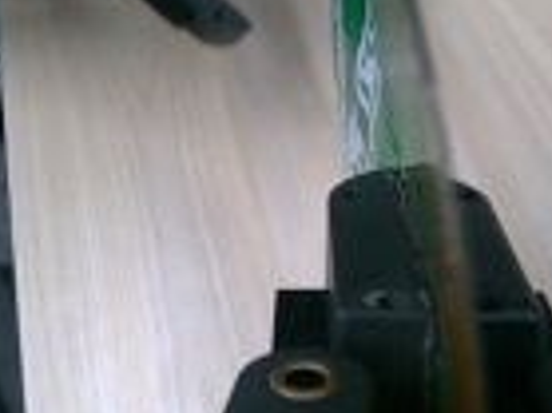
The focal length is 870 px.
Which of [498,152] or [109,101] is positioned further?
[109,101]

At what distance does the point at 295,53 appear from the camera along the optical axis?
1.231 ft

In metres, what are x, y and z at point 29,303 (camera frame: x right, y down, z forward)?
(-0.097, 0.038, 0.347)

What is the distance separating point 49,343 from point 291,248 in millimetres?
99

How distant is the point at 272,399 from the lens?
7.0cm

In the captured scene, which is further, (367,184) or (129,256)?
(129,256)

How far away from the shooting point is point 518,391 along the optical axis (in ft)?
0.246

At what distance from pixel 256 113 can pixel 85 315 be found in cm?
10.8

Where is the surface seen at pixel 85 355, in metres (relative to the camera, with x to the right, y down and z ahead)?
(-0.071, 0.056, 0.329)

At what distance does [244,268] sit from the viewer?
1.083ft

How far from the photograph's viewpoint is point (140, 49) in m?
0.401

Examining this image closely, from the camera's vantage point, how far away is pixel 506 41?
34.8cm

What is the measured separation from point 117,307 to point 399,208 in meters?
0.251

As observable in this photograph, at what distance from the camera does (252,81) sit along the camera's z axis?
0.374 m

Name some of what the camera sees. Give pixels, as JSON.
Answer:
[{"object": "pouch", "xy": [375, 37]}]

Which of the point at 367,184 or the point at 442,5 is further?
the point at 442,5

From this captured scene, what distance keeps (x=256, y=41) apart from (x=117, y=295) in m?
0.129

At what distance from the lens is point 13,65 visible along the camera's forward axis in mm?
418
